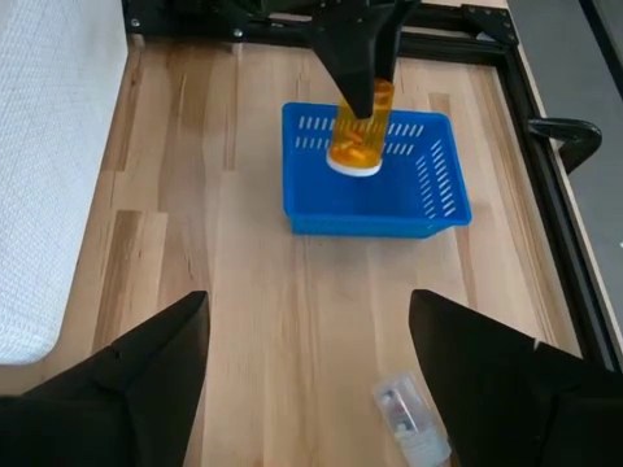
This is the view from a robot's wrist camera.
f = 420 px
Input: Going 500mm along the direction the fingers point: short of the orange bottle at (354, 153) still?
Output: No
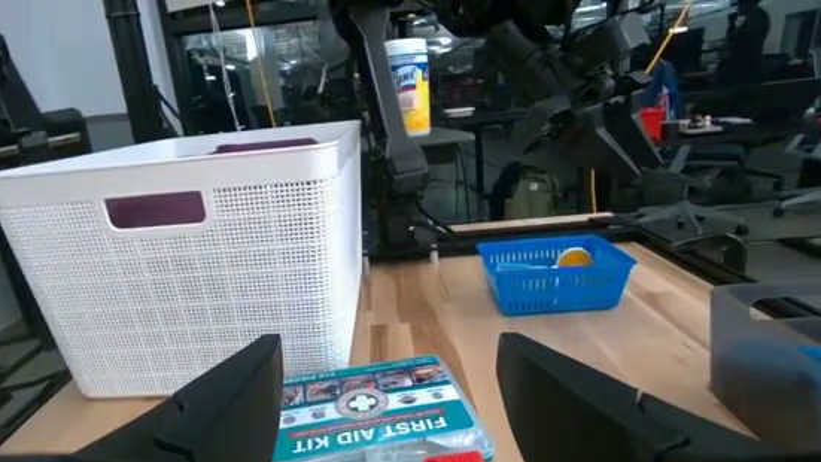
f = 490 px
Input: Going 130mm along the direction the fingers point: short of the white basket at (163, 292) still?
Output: Yes
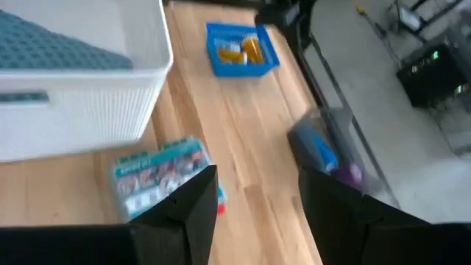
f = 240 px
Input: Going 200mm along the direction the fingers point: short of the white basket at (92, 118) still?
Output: No
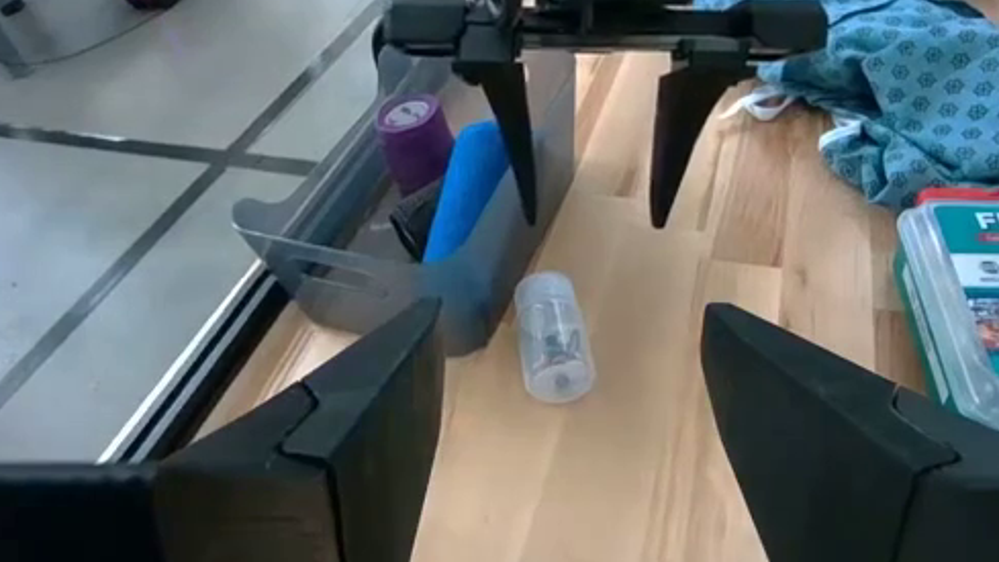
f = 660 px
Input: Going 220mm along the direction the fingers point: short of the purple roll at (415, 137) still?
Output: Yes
